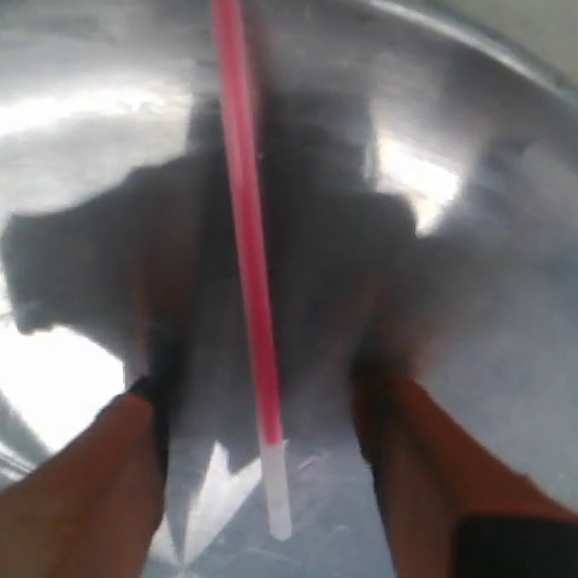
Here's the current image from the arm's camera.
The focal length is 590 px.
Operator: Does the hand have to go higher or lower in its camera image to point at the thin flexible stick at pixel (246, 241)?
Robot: Up.
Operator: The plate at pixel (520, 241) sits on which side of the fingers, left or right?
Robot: Right.
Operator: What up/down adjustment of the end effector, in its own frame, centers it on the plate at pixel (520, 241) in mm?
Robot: Up by 39 millimeters.
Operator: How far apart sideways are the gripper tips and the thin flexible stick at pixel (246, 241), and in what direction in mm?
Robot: Left by 5 millimeters.
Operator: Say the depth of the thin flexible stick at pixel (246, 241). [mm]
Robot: About 104 millimeters.
